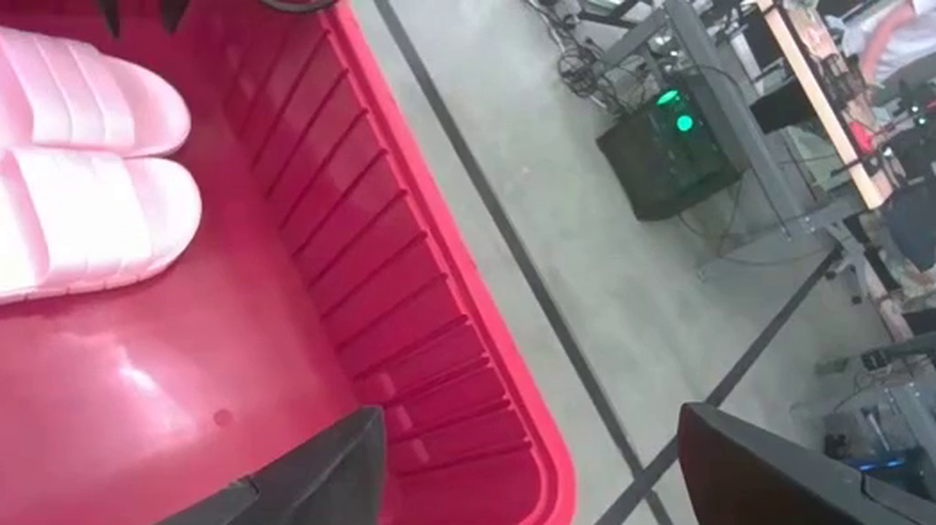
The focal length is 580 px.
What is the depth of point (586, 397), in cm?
215.1
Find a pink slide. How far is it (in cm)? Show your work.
Location: (74, 222)
Endpoints: (35, 148), (59, 294)
Apparent size = √((59 − 35)² + (294 − 148)²) = 148 px
Real size ≈ 10.3 cm
Depth = focal length × real size ÷ apparent size = 580 × 10.3 ÷ 148 = 40.4 cm
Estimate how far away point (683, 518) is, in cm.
223.8
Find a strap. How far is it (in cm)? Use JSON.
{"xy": [81, 113], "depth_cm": 42.8}
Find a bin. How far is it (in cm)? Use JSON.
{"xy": [97, 402], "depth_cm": 42.2}
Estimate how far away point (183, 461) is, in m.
0.443
